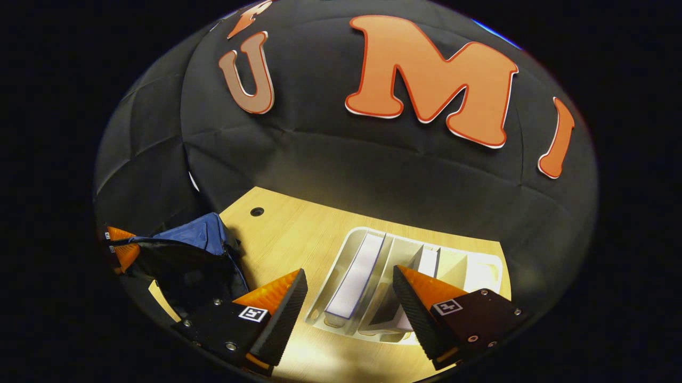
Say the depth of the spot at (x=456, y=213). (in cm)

44.5

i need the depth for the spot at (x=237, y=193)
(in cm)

64.3

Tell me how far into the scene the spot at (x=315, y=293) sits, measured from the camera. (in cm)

34.5

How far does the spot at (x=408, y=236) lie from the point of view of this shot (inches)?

20.6

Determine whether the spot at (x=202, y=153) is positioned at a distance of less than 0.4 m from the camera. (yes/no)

No.

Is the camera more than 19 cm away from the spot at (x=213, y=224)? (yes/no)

Yes.

